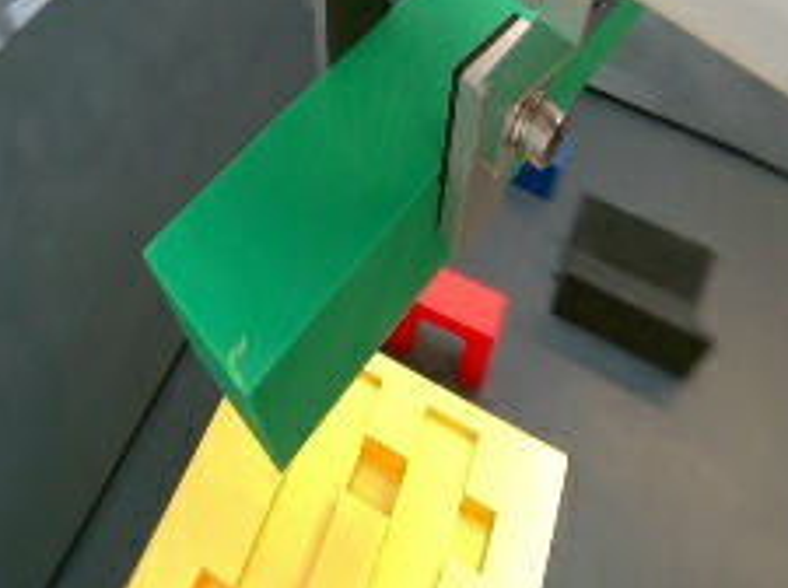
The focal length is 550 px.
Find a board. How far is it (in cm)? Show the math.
Pixel: (232, 565)
Endpoints: (159, 530), (555, 530)
Size in pixels = 555 - 159 = 396 px
Real size ≈ 25.2 cm
Distance from the camera = focal length * real size / size in pixels = 550 * 25.2 / 396 = 35.0 cm
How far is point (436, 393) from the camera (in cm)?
39.1
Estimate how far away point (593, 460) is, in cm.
42.6
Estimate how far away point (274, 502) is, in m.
0.36
